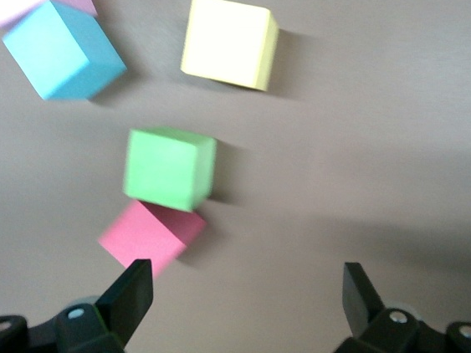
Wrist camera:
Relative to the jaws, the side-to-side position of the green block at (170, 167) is 0.074 m left.
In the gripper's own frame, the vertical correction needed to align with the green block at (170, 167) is 0.042 m up.
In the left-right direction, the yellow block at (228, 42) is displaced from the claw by 0.021 m left.
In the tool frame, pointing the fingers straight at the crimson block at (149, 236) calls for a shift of 0.098 m left and 0.022 m down.
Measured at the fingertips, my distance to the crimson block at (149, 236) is 0.161 m.
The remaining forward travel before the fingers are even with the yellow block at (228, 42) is 0.099 m.
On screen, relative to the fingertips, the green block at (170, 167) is higher.
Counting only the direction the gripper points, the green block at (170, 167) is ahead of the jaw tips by 0.117 m.
